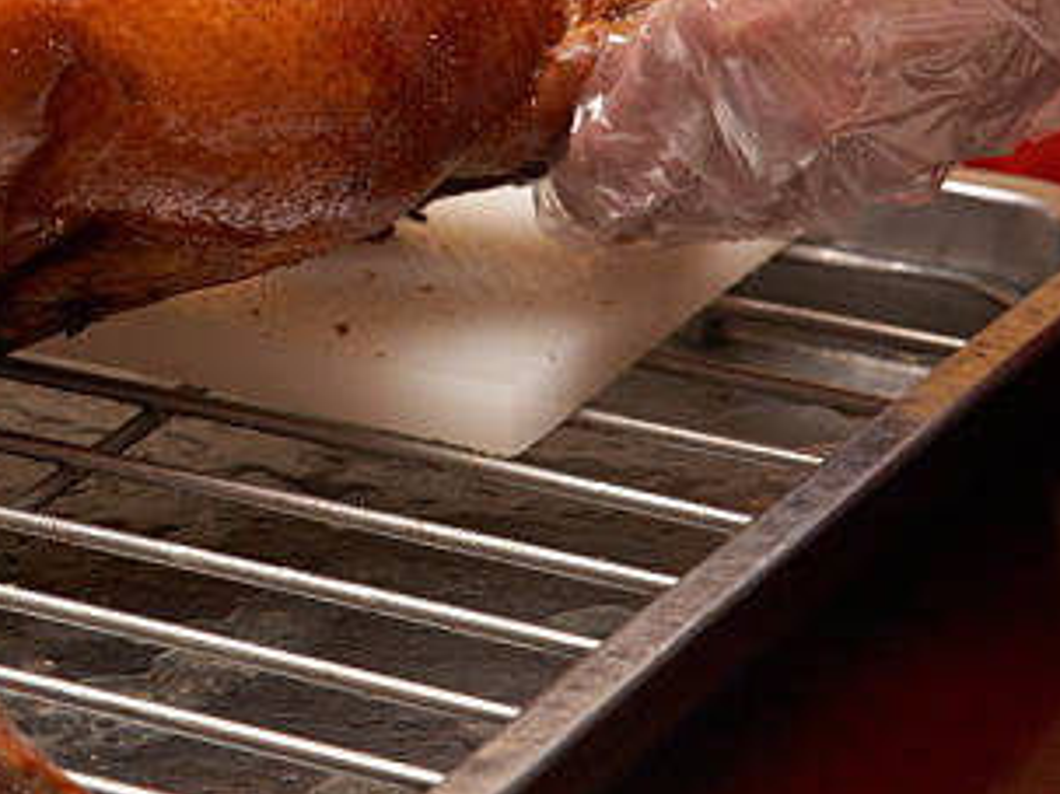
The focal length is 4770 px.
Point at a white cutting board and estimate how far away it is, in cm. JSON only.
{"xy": [432, 327], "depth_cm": 108.2}
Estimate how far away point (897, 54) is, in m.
1.022
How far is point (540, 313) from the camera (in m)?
1.088
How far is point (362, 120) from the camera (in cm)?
100.1
